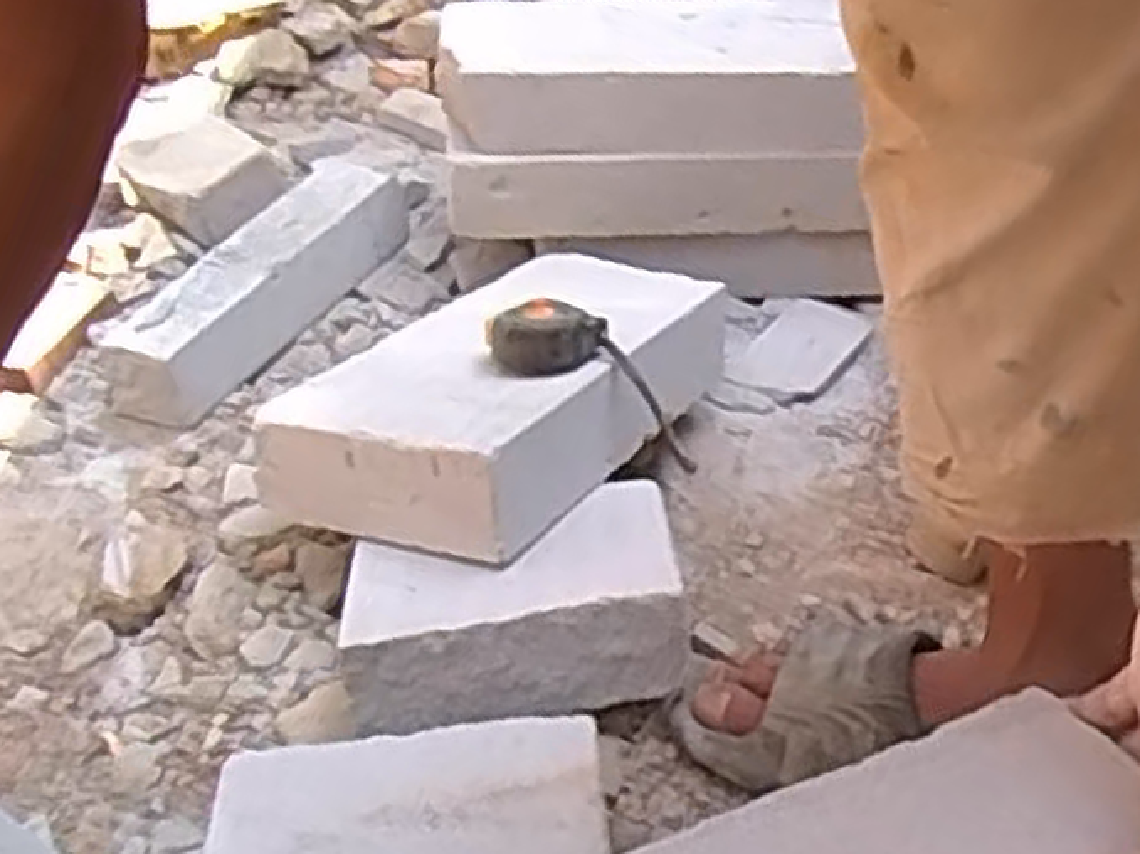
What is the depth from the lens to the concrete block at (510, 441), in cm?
94.4
